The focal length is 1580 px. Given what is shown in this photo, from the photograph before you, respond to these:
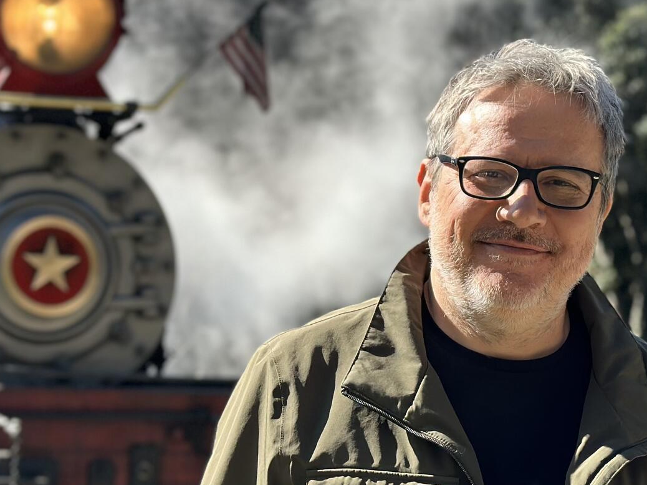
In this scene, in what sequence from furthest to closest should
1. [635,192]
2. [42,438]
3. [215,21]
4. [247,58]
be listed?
1. [635,192]
2. [215,21]
3. [247,58]
4. [42,438]

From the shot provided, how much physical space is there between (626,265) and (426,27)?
17.1ft

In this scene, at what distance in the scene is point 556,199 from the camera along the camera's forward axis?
188 cm

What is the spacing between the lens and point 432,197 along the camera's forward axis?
77.2 inches

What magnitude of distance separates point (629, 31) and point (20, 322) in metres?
12.0

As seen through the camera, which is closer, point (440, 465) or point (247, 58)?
point (440, 465)

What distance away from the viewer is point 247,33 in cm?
731

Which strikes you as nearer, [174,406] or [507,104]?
[507,104]

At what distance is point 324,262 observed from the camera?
1235 cm

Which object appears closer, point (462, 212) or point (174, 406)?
point (462, 212)

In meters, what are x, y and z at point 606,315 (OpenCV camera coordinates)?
(0.35, 0.09, 1.99)

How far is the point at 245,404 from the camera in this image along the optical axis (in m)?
1.92

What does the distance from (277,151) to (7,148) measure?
22.4 feet

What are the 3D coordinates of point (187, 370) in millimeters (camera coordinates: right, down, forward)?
(-935, 883, 10862)

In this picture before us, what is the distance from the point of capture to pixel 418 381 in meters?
1.83

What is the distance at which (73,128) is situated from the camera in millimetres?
5767

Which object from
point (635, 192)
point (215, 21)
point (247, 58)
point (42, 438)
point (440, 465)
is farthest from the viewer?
point (635, 192)

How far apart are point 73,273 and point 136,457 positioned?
73cm

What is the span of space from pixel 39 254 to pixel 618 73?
1196cm

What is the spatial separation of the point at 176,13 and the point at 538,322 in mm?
10866

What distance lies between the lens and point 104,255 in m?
5.76

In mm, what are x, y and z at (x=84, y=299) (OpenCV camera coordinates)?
(-872, 208, 5730)

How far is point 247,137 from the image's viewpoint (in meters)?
12.3
